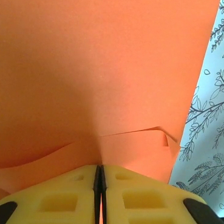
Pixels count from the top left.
**Estimate the distance between the fingertips and the paper at 75,51. [cm]**
Roughly 5.1 cm.

